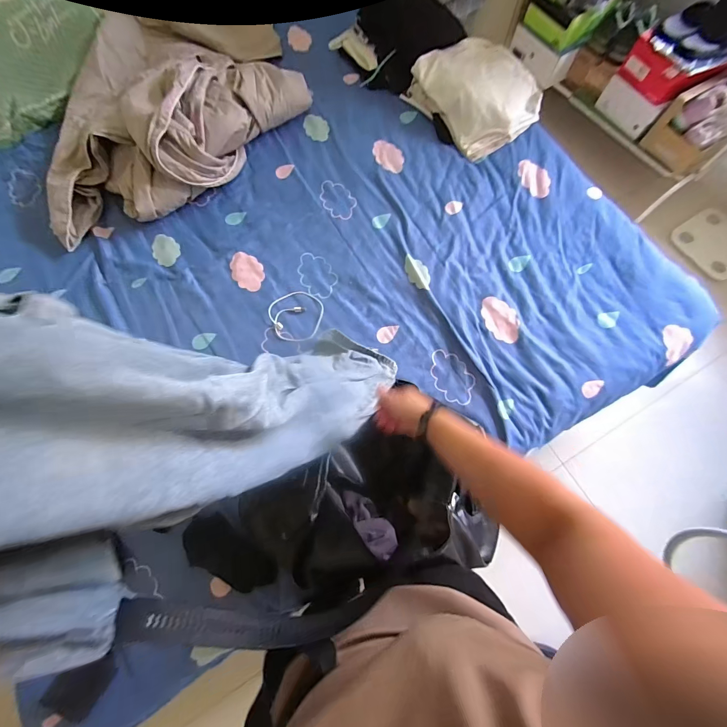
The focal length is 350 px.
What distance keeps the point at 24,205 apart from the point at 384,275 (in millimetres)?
1194

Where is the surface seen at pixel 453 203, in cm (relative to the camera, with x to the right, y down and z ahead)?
(26.2, -46.6, 102.1)

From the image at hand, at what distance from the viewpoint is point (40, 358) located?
0.552 ft

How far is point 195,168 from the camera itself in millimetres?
967

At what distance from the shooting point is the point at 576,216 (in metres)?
1.000

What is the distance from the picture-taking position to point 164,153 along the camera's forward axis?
0.922m

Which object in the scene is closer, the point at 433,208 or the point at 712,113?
the point at 433,208

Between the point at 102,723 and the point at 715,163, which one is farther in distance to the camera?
the point at 715,163

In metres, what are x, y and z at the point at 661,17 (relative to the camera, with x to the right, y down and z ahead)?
(1.115, -1.296, 1.316)

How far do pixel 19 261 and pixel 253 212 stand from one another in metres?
0.716

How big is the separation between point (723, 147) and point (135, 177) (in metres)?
2.079

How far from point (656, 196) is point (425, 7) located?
54.02 inches

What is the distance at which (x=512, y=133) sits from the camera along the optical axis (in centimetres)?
105.1

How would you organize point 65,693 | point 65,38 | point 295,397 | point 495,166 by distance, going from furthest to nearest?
point 65,38, point 495,166, point 65,693, point 295,397

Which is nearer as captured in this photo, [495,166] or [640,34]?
[495,166]

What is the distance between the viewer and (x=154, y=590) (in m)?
0.727

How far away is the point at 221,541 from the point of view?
2.495 feet

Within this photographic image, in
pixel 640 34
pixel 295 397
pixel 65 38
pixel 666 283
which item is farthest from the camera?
pixel 640 34

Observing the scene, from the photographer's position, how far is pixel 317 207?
1.032 metres

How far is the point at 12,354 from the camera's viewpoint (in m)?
0.158

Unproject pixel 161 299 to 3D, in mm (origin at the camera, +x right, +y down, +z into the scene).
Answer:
(-556, -176, 967)

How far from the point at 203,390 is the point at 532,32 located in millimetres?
2247

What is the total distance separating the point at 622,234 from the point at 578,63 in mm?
1155
